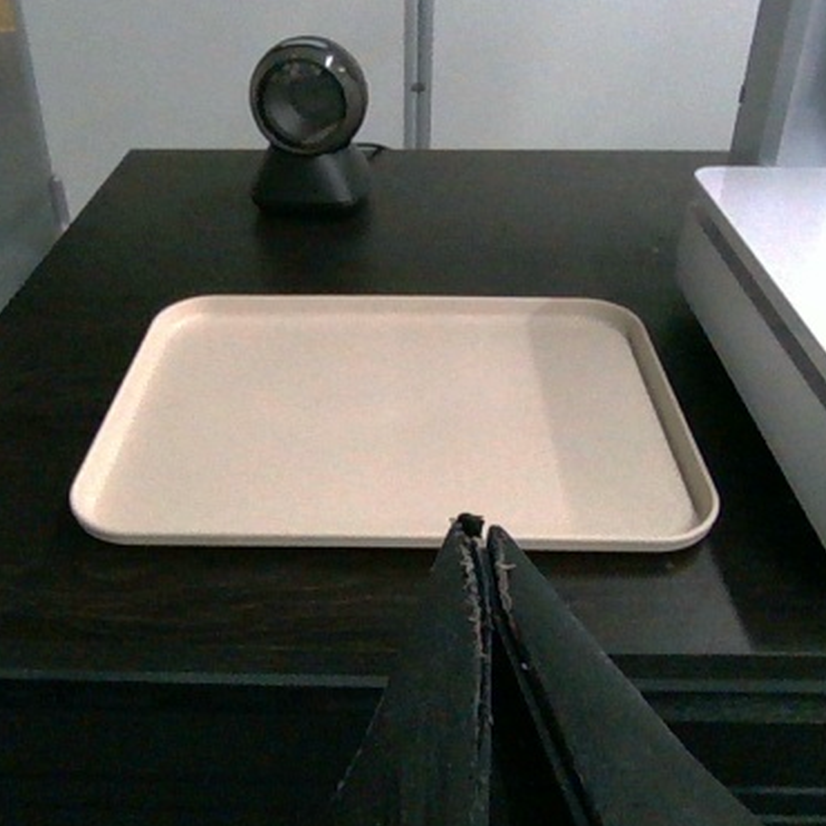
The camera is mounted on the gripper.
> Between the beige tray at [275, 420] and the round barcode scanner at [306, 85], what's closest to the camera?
beige tray
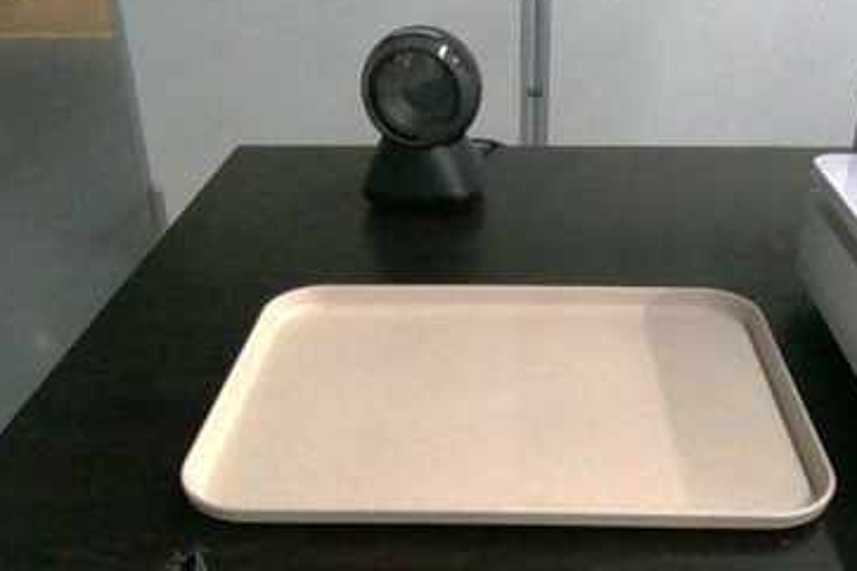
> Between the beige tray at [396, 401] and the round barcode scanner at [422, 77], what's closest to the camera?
beige tray
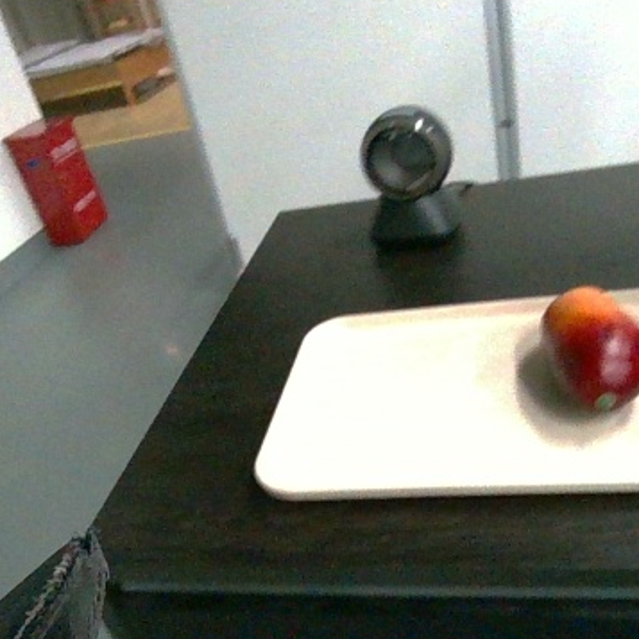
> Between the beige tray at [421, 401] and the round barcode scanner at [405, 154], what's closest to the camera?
beige tray
